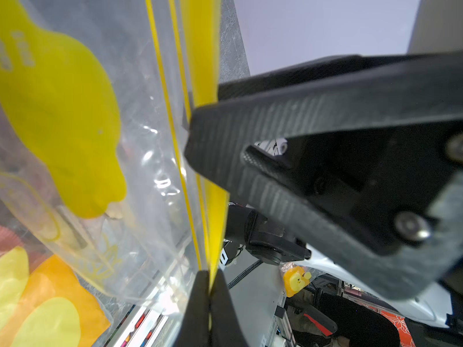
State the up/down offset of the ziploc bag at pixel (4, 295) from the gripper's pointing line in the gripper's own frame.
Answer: Down by 1.1 inches.
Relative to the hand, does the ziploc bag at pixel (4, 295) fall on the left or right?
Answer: Left.
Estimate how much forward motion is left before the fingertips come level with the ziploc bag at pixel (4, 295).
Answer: 0.5 inches.
